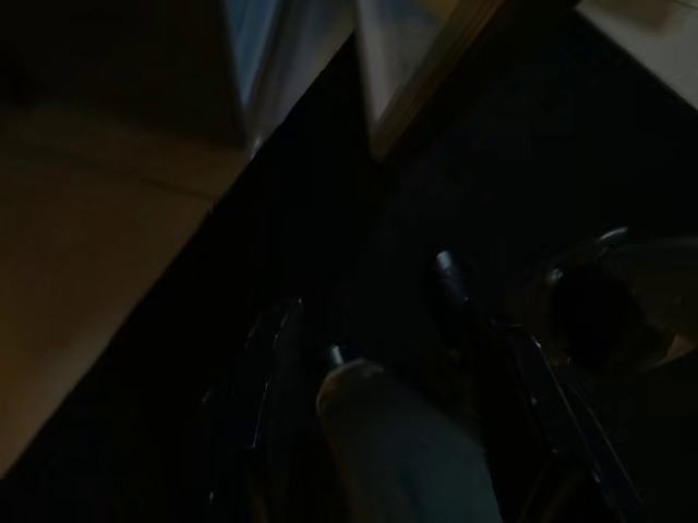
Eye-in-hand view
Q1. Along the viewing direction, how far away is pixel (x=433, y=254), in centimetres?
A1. Its depth is about 64.9 centimetres.

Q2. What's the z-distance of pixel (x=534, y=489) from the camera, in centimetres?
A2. I'd estimate 6.9 centimetres.

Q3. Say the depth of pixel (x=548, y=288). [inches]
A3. I'd say 14.6 inches.

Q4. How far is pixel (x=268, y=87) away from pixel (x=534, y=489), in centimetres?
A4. The distance is about 65.9 centimetres.

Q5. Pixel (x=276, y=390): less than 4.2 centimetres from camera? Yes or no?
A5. No

